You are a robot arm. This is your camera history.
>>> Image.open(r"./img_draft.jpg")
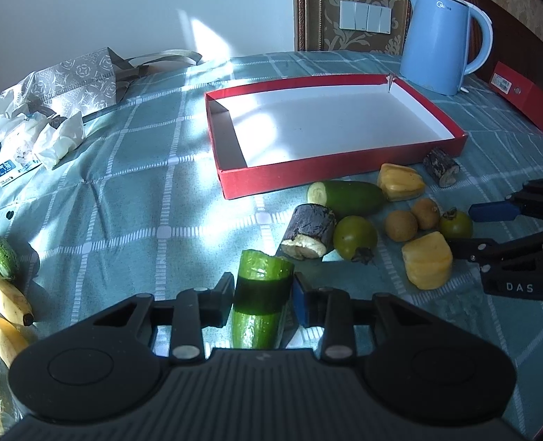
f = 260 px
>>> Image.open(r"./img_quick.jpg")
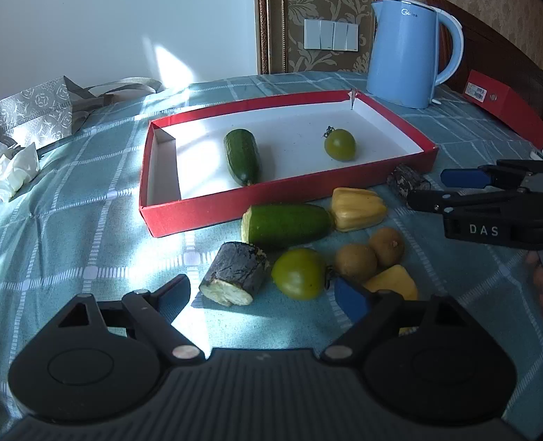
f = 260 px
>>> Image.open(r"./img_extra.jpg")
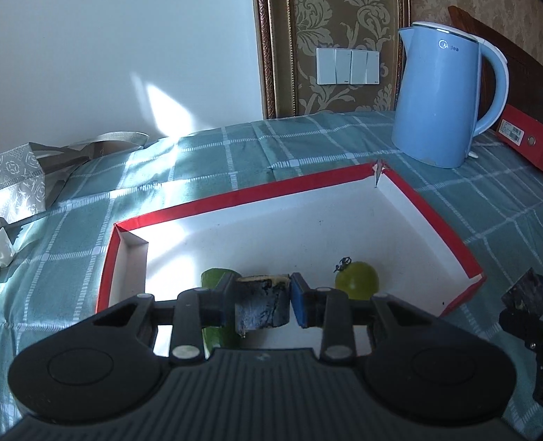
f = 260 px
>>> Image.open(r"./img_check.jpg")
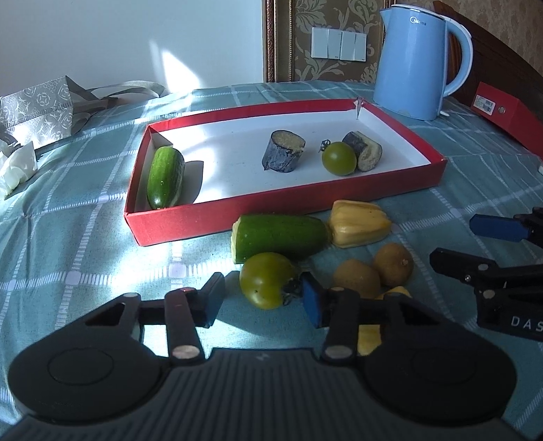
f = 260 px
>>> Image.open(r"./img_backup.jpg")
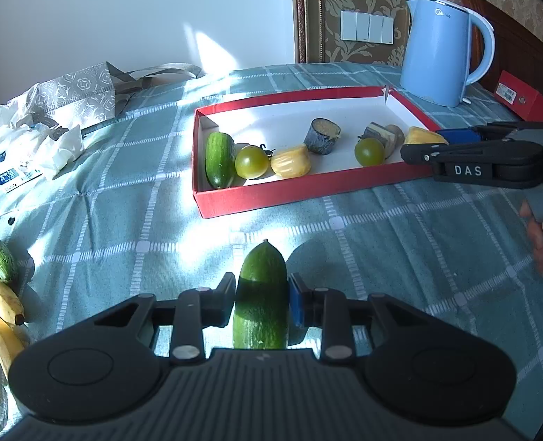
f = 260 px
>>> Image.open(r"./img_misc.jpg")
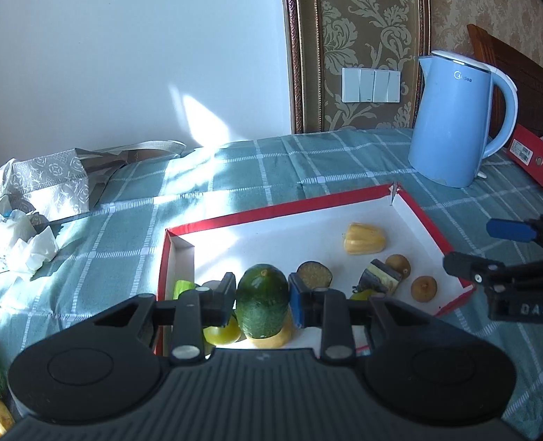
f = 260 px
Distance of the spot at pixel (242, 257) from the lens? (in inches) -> 11.8 in.
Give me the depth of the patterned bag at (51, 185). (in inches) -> 13.9 in.
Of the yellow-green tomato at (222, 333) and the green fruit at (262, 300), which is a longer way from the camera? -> The yellow-green tomato.
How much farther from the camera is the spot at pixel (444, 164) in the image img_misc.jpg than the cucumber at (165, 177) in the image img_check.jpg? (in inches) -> 6.7 in.
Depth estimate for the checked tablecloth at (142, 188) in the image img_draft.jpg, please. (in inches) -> 9.9 in.
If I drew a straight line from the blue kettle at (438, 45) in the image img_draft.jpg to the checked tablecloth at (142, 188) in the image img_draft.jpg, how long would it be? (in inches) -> 23.1 in.
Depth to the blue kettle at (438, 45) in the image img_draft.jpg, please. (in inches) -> 14.0 in.
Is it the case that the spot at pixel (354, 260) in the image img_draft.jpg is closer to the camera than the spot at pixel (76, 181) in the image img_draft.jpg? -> Yes.
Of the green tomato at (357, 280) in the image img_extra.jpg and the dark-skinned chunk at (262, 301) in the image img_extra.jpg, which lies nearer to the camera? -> The dark-skinned chunk.
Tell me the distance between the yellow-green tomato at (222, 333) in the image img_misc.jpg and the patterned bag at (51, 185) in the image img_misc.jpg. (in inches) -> 16.8 in.
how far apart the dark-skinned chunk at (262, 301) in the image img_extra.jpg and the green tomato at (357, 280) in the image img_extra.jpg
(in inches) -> 3.2 in.
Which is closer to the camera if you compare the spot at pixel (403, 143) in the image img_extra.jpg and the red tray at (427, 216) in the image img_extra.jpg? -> The red tray at (427, 216) in the image img_extra.jpg.
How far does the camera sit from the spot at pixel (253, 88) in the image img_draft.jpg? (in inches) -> 13.3 in.
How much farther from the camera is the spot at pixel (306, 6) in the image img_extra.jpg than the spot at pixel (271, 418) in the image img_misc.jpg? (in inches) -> 14.5 in.
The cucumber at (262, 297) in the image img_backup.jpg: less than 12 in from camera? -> Yes.
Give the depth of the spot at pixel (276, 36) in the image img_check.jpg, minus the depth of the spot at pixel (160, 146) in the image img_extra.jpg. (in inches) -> 3.3 in.
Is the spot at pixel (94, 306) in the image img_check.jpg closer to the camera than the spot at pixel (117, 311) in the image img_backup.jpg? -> No.
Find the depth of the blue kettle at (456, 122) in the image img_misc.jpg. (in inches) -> 13.1 in.
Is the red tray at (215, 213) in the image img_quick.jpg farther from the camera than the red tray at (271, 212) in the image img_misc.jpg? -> No.
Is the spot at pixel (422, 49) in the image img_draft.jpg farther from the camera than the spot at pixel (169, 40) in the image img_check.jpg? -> No.
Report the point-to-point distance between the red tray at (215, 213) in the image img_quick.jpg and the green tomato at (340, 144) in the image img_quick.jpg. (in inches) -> 5.9 in.
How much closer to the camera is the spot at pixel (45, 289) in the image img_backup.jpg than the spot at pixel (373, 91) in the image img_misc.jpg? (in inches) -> 14.9 in.
